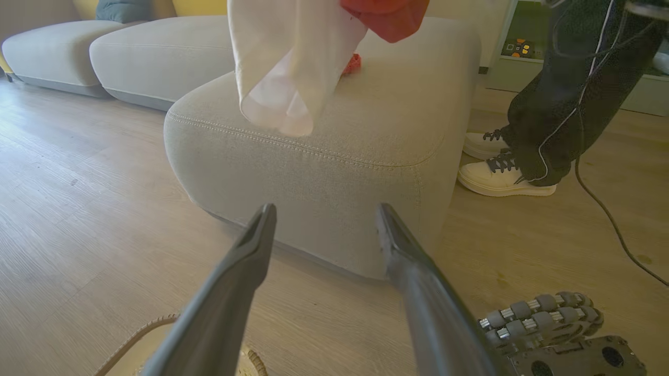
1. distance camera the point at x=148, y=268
60.6 centimetres.
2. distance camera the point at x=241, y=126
41.9 centimetres.
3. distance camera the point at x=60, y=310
52.2 centimetres.
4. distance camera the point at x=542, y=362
29.8 centimetres.
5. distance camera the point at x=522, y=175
72.3 centimetres.
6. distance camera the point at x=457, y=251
62.3 centimetres.
